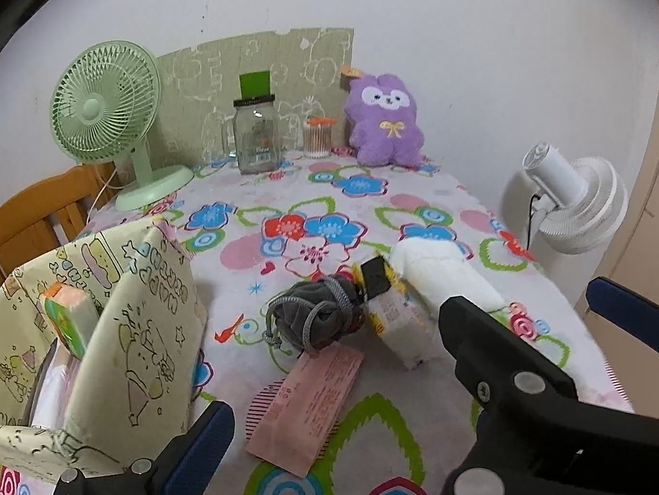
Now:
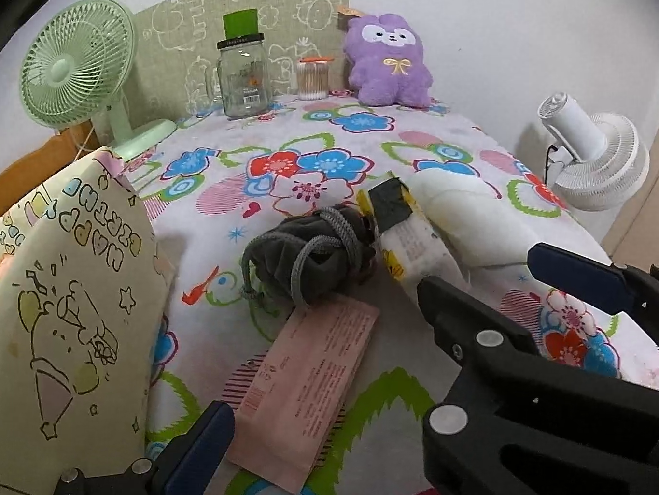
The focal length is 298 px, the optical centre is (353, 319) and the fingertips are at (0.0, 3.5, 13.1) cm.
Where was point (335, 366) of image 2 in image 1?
[333, 390]
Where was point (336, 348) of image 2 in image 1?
[333, 379]
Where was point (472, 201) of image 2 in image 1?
[443, 265]
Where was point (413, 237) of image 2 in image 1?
[391, 305]
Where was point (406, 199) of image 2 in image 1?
[388, 275]
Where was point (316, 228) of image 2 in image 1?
[321, 293]
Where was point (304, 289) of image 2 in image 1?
[311, 337]
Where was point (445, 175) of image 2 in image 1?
[423, 244]
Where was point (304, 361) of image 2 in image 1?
[311, 386]
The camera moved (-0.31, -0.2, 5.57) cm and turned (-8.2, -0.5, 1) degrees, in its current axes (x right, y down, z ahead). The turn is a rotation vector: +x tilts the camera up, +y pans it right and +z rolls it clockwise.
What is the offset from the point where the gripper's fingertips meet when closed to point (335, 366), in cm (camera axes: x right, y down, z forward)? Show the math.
In image 1: (333, 390)
Lens distortion: too large to triangulate
Estimated depth: about 12.4 cm
Right of the camera = (x - centre x) * depth / focal length = (335 - 353) * 12.4 / 298 = -0.7 cm
Down from the camera = (y - centre y) * depth / focal length = (366 - 319) * 12.4 / 298 = 2.0 cm
Offset = (right, down, depth) - fingertips = (-0.7, 2.0, 12.4) - (0.0, 3.5, 13.1) = (-0.7, -1.5, -0.7) cm
Between the fingers? maybe
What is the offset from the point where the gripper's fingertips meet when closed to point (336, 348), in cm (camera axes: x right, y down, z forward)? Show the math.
In image 1: (333, 379)
Lens distortion: too large to triangulate
Estimated depth: about 12.9 cm
Right of the camera = (x - centre x) * depth / focal length = (336 - 353) * 12.9 / 298 = -0.7 cm
Down from the camera = (y - centre y) * depth / focal length = (348 - 319) * 12.9 / 298 = 1.3 cm
Offset = (right, down, depth) - fingertips = (-0.7, 1.3, 12.9) - (0.0, 3.5, 13.1) = (-0.7, -2.2, -0.2) cm
Between the fingers? no
